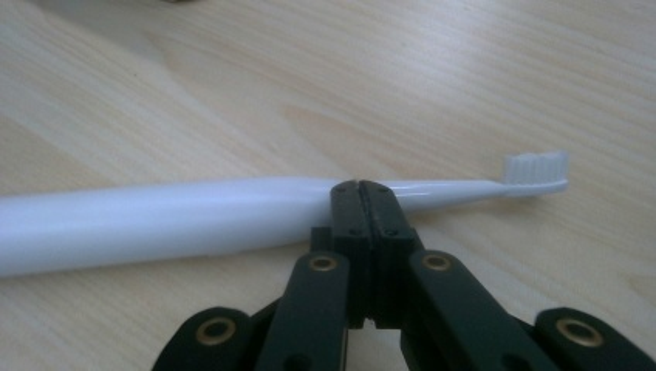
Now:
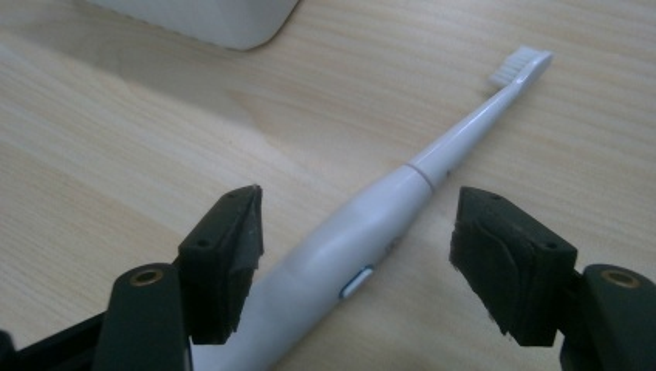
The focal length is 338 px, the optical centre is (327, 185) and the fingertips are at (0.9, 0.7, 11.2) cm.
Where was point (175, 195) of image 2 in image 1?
[65, 114]
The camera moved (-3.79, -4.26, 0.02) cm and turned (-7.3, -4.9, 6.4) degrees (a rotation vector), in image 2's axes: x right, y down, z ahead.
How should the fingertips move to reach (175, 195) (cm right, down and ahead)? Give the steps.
Match in image 1: (65, 114)
Lens distortion: small
Corrected for the turn = (65, 114) rotated by (7.3, 4.9, -6.4) degrees = (94, 101)
Parallax in y = 101 - 195 = -94 px
Pixels from centre = 101 - 185 = -84 px
Depth = (focal length * move down - pixels from centre * move ahead) / parallax = (338 * (-4.26) - (-84) * 0.02) / (-94) = (-1439.88 - (-1.68)) / (-94) = -1438.2 / (-94) = 15.3 cm
Right of the camera = (x - centre x) * depth / focal length = (175 - 327) * 15.3 / 338 = -6.9 cm
Down from the camera = (y - centre y) * depth / focal length = (195 - 185) * 15.3 / 338 = 0.5 cm
Offset = (right, down, depth) - fingertips = (-6.9, 0.5, 15.3) - (0.9, 0.7, 11.2) = (-7.8, -0.2, 4.1) cm
Would the fingertips close on that exact spot? no
